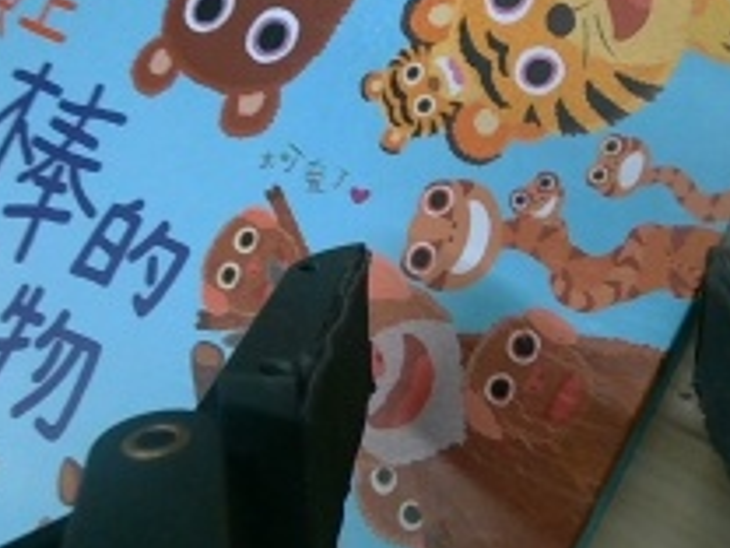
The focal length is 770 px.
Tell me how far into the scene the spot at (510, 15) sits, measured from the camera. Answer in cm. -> about 13.5 cm
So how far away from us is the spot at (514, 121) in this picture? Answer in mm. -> about 130 mm
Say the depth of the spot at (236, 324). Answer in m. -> about 0.138 m
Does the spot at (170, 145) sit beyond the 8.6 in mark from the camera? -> no
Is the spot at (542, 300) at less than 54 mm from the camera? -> no
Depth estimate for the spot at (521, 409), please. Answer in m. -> about 0.119 m
